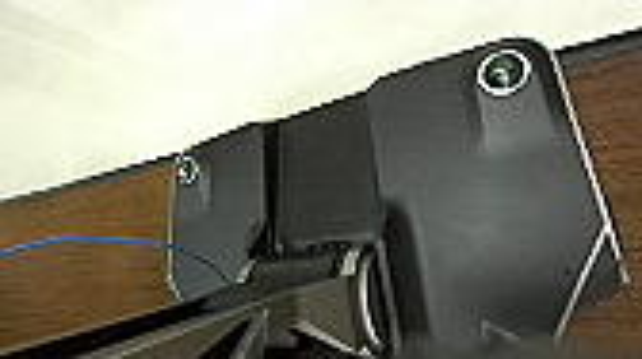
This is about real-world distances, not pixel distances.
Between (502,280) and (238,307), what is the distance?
0.292m

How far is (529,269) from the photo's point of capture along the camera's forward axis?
1.224 feet

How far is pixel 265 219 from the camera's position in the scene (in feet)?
1.806

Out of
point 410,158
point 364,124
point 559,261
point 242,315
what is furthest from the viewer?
point 364,124

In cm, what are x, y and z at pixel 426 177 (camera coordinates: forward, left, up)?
(43.8, -13.5, 0.2)

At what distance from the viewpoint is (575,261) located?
13.96 inches

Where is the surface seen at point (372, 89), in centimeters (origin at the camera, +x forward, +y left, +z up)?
(49.7, -7.6, 12.9)

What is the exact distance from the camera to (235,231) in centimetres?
57.6

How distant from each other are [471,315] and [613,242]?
15.8 cm

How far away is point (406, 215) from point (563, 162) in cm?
18.0

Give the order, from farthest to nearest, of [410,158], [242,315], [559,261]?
[410,158], [559,261], [242,315]

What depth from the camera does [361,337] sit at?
0.356 m

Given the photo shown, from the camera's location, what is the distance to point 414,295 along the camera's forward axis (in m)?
0.409

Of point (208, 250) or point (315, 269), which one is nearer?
point (315, 269)

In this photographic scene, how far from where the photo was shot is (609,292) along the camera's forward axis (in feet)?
1.144

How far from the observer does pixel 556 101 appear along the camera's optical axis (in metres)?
0.390

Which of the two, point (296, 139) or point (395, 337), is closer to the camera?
point (395, 337)

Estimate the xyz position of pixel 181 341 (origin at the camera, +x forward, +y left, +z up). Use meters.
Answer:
(0.186, 0.075, -0.088)

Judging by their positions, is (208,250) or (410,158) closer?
(410,158)

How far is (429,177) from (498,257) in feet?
0.395

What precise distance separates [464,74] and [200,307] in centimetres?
40.4

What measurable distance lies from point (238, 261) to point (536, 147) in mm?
445

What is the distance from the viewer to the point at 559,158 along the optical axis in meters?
0.380
